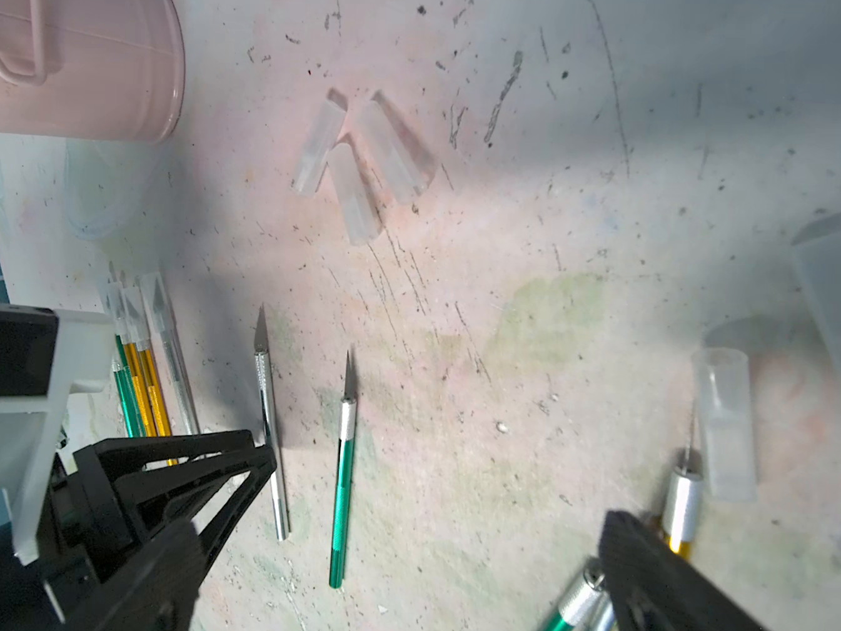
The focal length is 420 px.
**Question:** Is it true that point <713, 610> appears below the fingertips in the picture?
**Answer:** yes

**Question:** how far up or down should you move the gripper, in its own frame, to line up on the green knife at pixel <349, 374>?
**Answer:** 4.0 centimeters down

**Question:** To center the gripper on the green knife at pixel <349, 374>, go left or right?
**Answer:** left

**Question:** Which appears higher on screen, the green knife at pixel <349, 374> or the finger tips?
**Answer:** the green knife at pixel <349, 374>

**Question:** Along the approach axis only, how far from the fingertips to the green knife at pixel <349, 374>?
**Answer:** 10.9 centimeters

